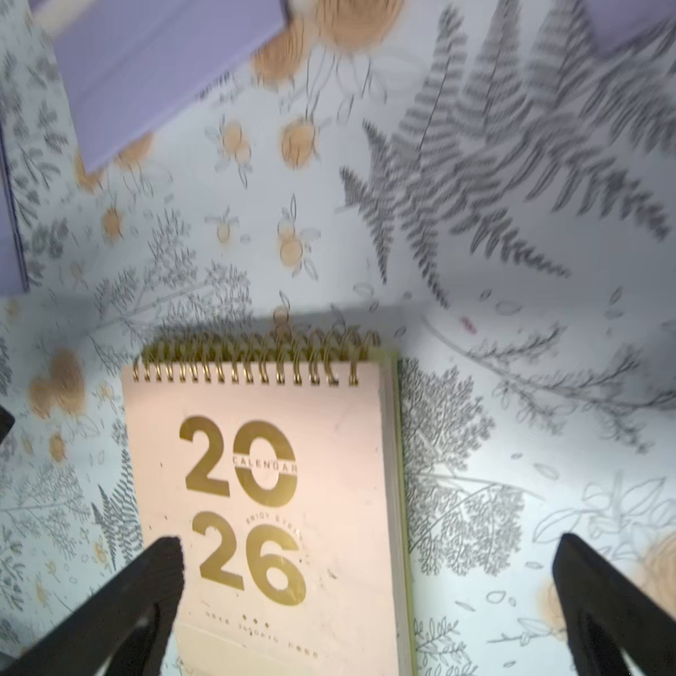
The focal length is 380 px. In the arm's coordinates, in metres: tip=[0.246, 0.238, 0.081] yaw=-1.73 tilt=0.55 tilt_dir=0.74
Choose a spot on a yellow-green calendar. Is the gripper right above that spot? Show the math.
Yellow-green calendar: at (334, 479)
Spot straight below the gripper: (438, 448)
Offset right in the image: about -0.034 m
Offset up in the image: about -0.008 m
Image right, in the arm's axes = (cos(yaw), sin(yaw)) = (cos(-1.73), sin(-1.73)) = (-0.159, -0.987)
Image up, in the arm's axes = (-sin(yaw), cos(yaw)) = (0.987, -0.159)
Move = offset right * image right + offset up * image up = -0.034 * (-0.159, -0.987) + (-0.008) * (0.987, -0.159) = (-0.002, 0.035) m
Goal = tip + move = (0.246, 0.238) + (-0.002, 0.035) = (0.244, 0.273) m
Length of the move = sqrt((-0.002)^2 + 0.035^2) = 0.035 m
Lined up (within 0.02 m)? 0.035 >= 0.02, so no
